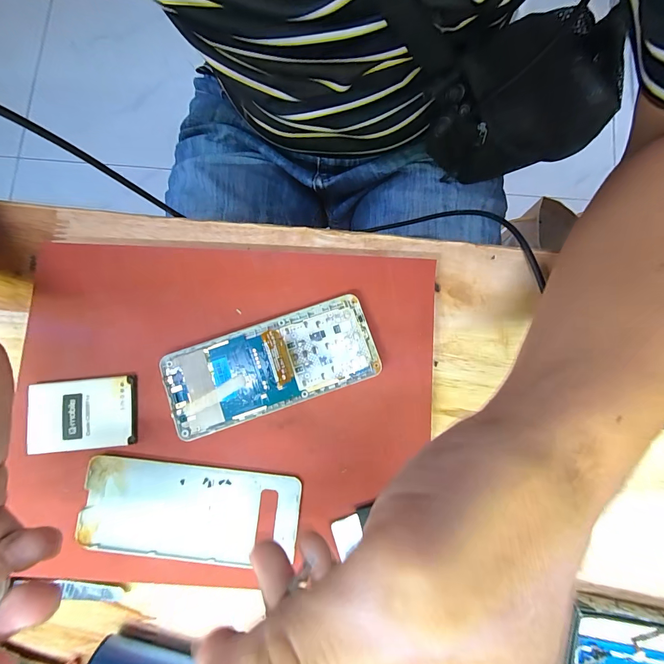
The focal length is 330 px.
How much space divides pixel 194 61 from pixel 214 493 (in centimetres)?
140.1

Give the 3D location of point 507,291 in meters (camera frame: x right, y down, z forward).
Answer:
(0.111, -0.025, 0.207)

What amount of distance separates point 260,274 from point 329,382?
0.261 ft

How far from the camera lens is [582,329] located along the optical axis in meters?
0.119

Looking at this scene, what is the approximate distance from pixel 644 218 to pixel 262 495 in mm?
235

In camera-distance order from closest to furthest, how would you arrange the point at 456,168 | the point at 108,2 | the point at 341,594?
the point at 341,594 < the point at 456,168 < the point at 108,2

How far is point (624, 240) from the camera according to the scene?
5.84 inches

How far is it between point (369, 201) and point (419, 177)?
2.52 inches

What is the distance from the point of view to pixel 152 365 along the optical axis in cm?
19.3

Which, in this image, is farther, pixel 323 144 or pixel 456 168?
pixel 323 144

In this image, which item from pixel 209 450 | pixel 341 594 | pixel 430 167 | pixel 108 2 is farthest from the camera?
pixel 108 2

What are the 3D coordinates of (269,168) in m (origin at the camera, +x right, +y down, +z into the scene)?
(-0.069, -0.182, 0.362)

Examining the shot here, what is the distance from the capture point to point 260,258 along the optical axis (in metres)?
0.204

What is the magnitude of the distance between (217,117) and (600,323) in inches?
15.96

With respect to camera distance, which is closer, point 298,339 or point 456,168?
point 298,339

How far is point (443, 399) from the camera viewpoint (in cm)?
19.9

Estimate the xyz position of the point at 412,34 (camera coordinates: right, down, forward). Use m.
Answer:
(0.053, -0.197, 0.216)

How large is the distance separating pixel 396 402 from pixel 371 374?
2.2 cm

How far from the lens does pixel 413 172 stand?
1.169ft

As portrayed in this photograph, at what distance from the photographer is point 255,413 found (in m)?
0.187

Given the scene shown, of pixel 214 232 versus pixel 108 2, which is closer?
pixel 214 232

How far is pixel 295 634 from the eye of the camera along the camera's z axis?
68mm

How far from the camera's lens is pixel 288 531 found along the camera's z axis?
0.602ft
